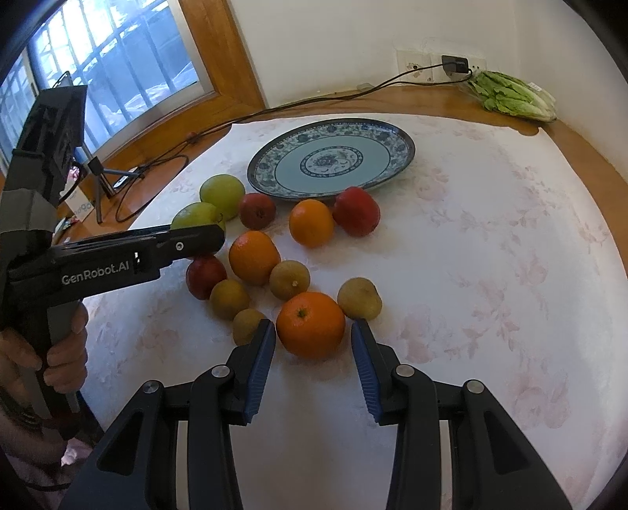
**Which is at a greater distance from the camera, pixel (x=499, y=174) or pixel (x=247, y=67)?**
pixel (x=247, y=67)

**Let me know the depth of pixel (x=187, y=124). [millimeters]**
468

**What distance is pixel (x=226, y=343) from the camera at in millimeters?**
145

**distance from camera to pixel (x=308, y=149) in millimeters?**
267

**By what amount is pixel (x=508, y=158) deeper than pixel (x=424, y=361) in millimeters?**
82

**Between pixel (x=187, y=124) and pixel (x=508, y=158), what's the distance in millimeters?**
650

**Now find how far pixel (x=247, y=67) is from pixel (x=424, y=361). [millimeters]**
594

